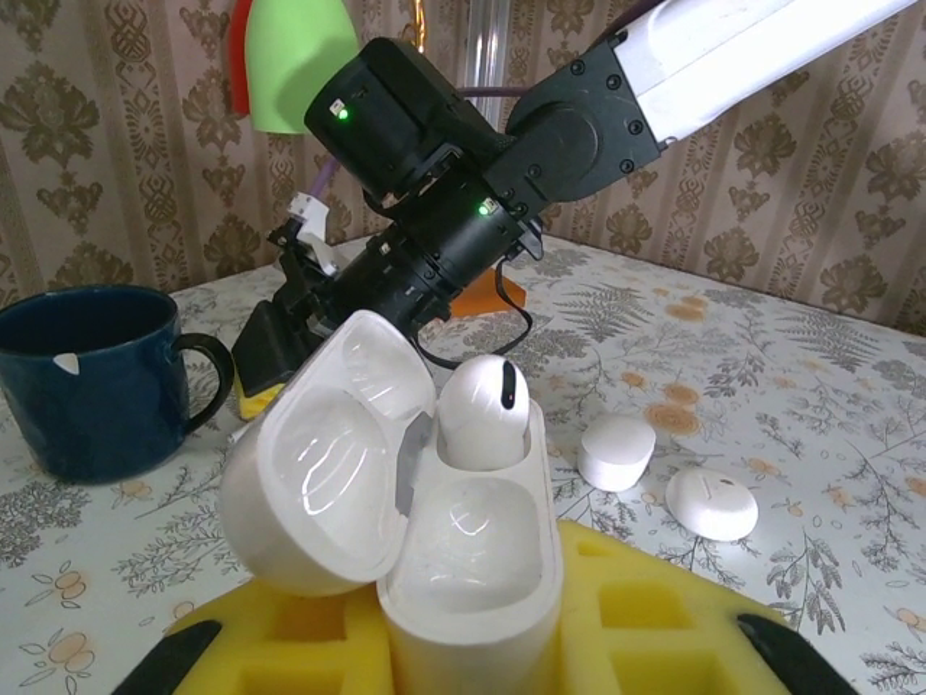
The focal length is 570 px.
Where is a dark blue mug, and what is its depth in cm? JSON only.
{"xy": [94, 384], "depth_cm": 27.9}
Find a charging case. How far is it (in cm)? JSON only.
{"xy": [342, 498], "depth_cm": 6.3}
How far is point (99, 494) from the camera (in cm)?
30.5
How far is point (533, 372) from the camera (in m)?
0.46
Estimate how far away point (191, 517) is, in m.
0.30
